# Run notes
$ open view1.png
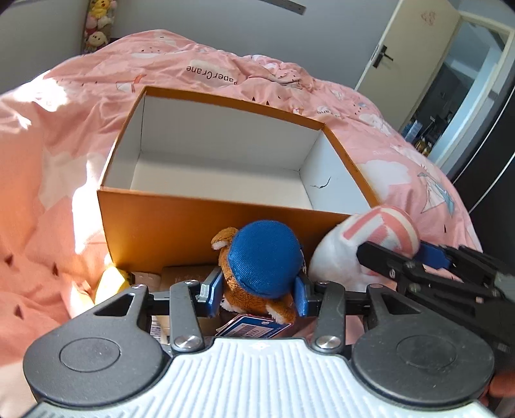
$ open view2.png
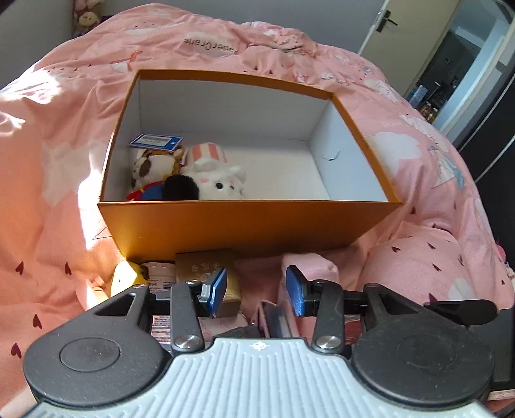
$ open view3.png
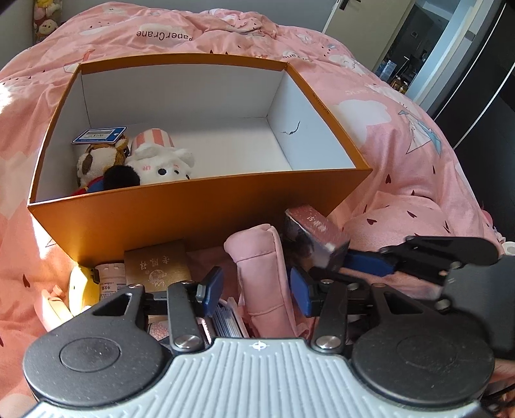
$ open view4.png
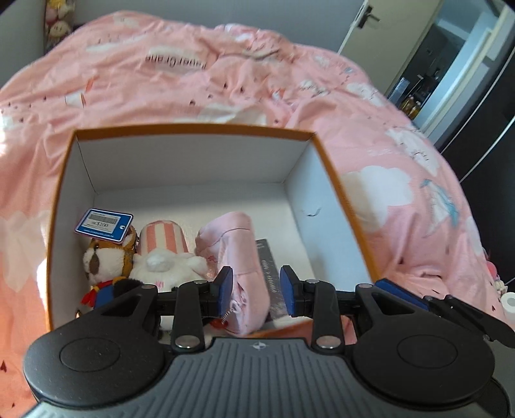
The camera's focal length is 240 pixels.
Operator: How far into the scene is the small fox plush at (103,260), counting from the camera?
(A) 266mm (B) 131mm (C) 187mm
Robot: C
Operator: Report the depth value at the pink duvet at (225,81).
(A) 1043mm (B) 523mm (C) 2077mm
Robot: B
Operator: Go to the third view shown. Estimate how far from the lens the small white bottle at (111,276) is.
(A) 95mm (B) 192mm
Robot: B
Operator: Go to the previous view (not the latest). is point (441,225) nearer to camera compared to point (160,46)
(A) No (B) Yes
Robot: B
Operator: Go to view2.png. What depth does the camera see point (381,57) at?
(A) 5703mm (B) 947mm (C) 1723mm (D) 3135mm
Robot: C
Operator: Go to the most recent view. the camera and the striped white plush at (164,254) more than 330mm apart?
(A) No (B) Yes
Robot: A
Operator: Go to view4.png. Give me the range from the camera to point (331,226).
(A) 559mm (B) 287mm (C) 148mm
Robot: B
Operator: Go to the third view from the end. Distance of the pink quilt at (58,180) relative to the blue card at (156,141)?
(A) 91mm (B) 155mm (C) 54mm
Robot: B
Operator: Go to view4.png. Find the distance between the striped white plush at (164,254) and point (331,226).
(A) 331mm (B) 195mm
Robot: B
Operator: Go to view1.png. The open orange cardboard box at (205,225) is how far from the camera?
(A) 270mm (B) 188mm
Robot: B
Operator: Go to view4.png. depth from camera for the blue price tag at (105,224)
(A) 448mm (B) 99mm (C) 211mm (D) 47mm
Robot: C
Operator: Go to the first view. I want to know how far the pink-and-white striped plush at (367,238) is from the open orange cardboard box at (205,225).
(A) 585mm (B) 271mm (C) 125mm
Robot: C
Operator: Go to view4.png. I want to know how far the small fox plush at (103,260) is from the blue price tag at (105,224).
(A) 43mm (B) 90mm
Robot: A
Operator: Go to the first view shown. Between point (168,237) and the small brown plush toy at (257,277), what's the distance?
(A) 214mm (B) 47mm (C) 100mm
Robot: C
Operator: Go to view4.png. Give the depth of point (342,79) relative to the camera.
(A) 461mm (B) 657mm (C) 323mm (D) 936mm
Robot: D
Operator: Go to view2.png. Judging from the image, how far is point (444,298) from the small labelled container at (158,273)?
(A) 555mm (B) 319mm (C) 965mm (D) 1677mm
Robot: B
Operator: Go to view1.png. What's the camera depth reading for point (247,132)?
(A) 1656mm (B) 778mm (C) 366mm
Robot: C
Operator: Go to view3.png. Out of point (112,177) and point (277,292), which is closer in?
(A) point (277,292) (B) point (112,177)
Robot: A
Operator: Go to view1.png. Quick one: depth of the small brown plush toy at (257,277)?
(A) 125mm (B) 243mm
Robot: A
